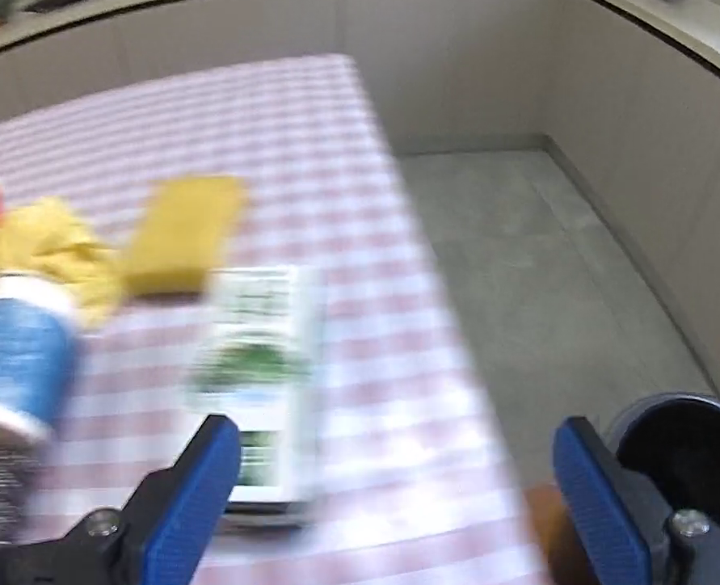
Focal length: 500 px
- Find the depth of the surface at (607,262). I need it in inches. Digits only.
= 60.9
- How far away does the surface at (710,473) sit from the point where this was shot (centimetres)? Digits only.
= 45.9
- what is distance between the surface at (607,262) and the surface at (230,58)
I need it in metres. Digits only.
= 1.487
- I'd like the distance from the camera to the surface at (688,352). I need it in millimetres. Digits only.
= 1273
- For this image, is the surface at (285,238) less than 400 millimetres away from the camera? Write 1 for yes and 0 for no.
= 1
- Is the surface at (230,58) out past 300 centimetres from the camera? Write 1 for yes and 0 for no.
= 0
